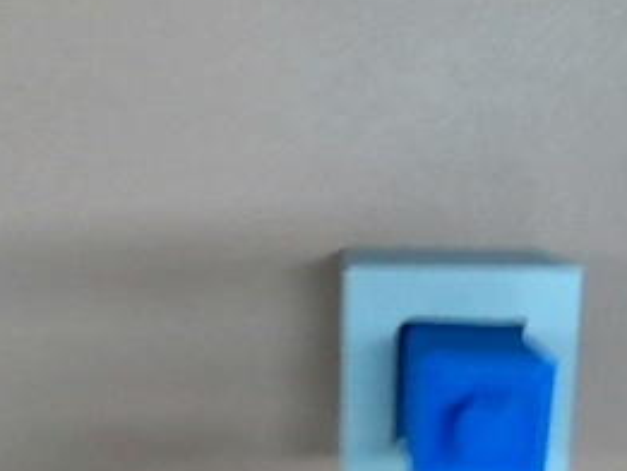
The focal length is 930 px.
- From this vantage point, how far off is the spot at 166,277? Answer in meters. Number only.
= 0.441
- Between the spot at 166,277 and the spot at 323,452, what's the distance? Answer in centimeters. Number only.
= 11.4
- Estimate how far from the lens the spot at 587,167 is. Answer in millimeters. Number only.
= 434
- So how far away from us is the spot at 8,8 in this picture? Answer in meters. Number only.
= 0.432
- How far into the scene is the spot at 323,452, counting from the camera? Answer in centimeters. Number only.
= 44.7
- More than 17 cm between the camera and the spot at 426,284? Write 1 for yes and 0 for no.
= 1
